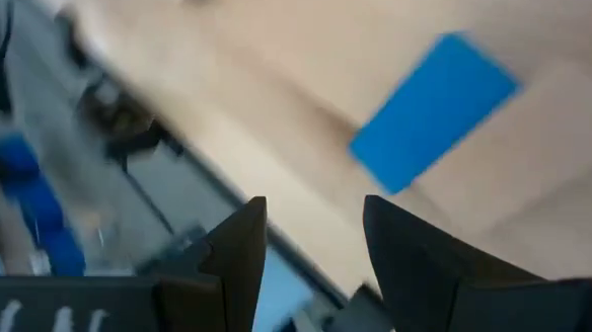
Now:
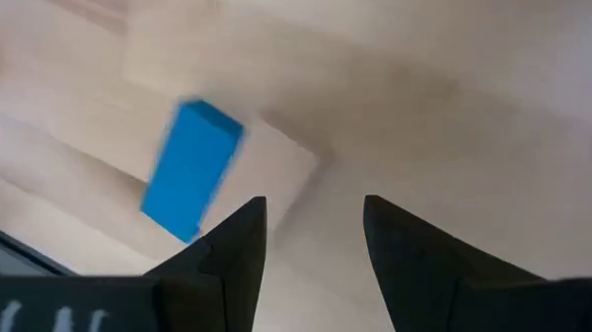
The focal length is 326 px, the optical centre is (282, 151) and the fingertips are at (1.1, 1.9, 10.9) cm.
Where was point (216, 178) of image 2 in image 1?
[464, 131]
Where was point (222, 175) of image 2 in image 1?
[473, 128]
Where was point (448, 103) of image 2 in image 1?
out of view
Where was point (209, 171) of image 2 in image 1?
[455, 123]
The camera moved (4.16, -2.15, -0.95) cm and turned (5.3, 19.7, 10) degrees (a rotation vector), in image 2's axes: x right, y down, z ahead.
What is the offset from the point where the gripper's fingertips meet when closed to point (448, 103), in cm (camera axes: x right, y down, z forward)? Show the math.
Match in image 1: out of view, so can't triangulate
Estimated depth ≈ 11.1 cm
Right of the camera = (x − centre x) × depth ÷ focal length = (448 − 282) × 11.1 ÷ 326 = 5.7 cm
Down from the camera = (y − centre y) × depth ÷ focal length = (103 − 151) × 11.1 ÷ 326 = -1.6 cm
From the fingertips = (right, down, depth) − fingertips = (5.7, -1.6, 11.1) − (1.1, 1.9, 10.9) = (4.6, -3.5, 0.2) cm
Between the fingers? no
